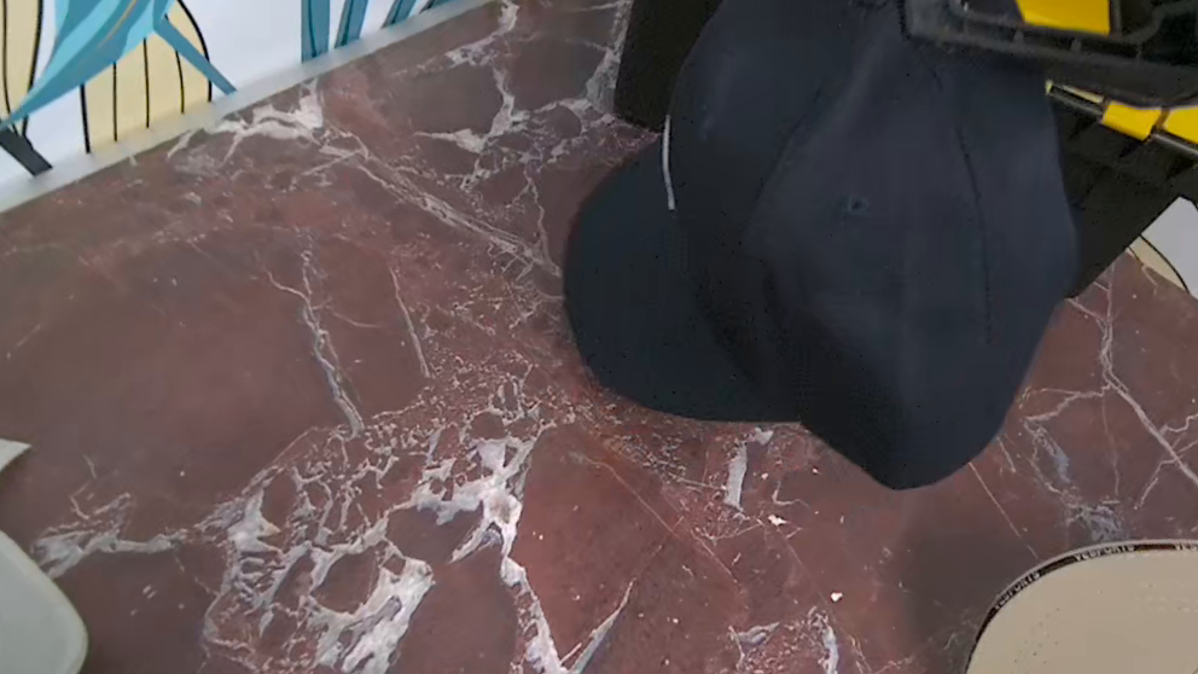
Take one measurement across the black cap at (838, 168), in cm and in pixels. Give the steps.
True size ≈ 14.2 cm
Endpoints: (676, 87), (1069, 284)
Size in pixels = √((1069 - 676)² + (284 - 87)²) = 440 px
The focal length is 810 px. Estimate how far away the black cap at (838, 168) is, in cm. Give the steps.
Depth = focal length · true size / size in pixels = 810 · 14.2 / 440 = 26.1 cm
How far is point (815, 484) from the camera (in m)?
0.404
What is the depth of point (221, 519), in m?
0.330
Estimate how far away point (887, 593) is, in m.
0.377
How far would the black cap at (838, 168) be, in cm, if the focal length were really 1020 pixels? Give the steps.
Depth = focal length · true size / size in pixels = 1020 · 14.2 / 440 = 32.9 cm
